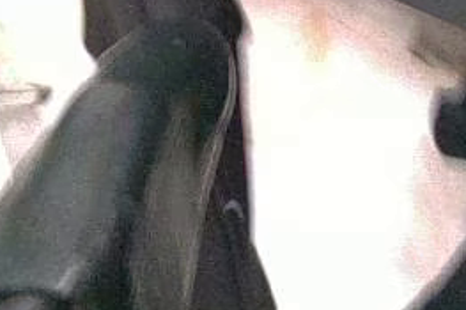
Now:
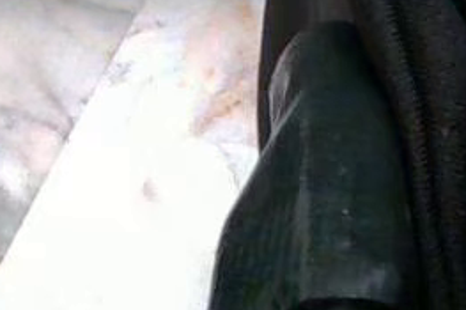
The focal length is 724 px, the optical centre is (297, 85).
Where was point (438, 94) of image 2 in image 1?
moved
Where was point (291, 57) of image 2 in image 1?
on the gripper
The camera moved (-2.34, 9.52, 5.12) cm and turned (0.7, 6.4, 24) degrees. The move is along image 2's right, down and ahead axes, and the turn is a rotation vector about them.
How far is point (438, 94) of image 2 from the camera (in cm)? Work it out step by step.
In image 1: it moved, so can't triangulate
Depth by eye ≈ 6.8 cm
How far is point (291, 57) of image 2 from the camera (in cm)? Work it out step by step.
In image 1: it moves with the camera, so can't triangulate
Depth by eye ≈ 7.4 cm
